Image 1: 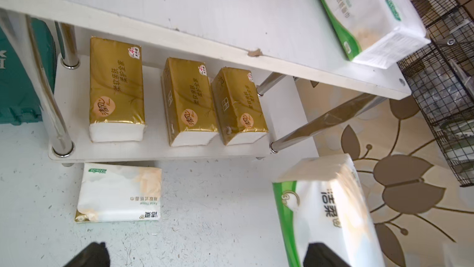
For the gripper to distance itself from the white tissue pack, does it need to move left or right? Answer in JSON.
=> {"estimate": "left"}
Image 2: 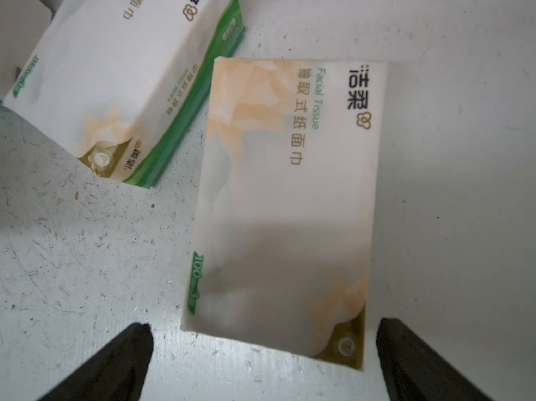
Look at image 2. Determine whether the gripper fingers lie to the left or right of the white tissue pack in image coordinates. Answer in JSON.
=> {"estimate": "right"}
